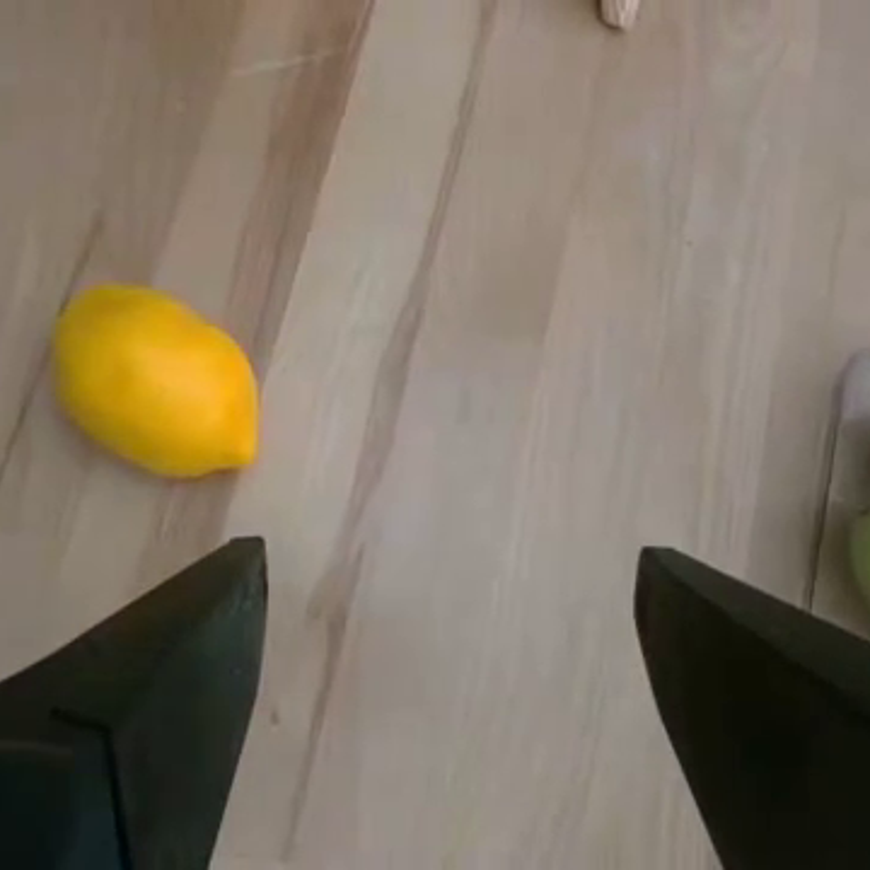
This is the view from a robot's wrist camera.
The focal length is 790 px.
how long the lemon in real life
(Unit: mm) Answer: about 66 millimeters
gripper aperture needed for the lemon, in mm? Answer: about 47 millimeters
